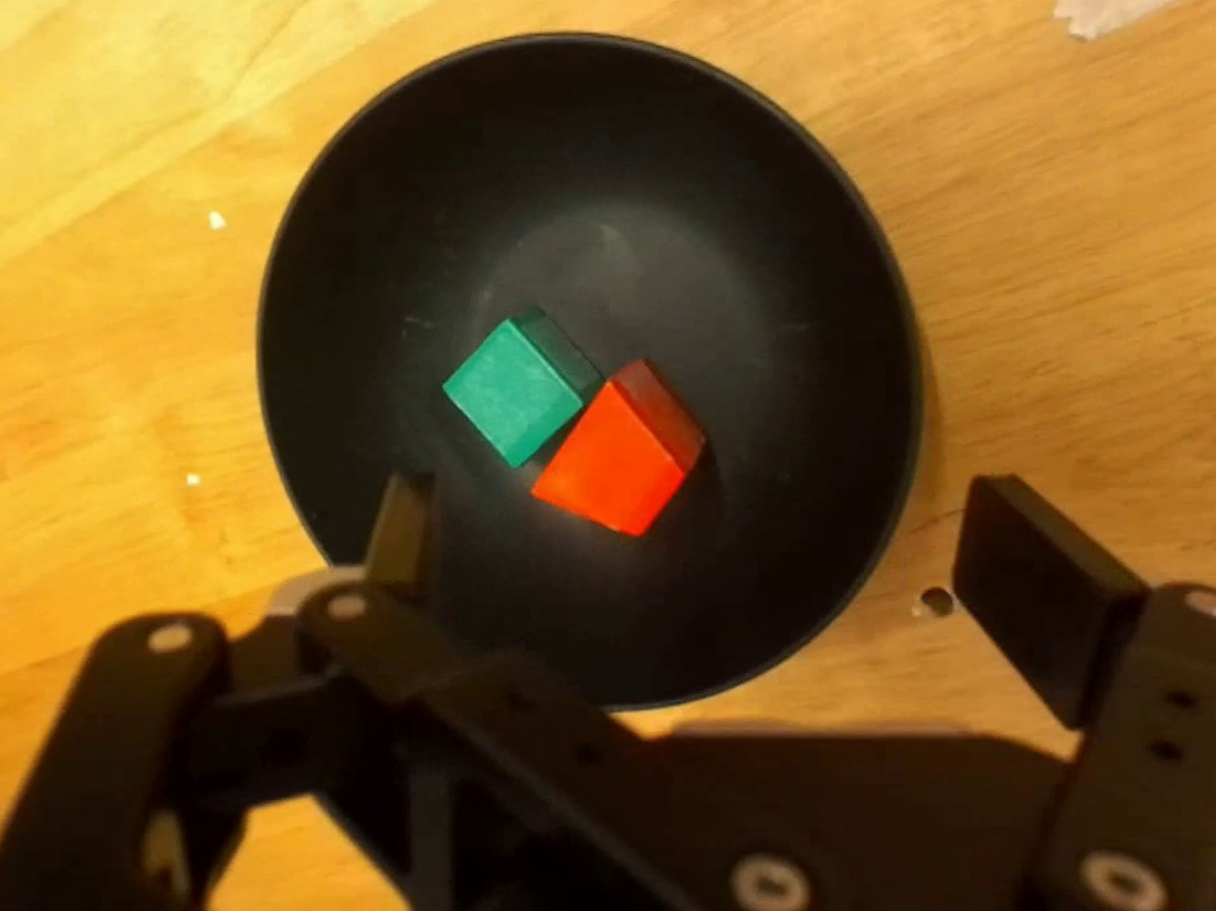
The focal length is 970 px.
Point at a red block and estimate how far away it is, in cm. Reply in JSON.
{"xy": [622, 452], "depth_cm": 25.7}
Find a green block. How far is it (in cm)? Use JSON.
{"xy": [519, 389], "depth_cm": 27.2}
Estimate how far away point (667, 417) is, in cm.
27.0
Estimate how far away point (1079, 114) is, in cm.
24.0
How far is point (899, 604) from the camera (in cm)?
28.8
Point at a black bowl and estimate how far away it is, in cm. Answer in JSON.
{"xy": [605, 620], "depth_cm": 28.1}
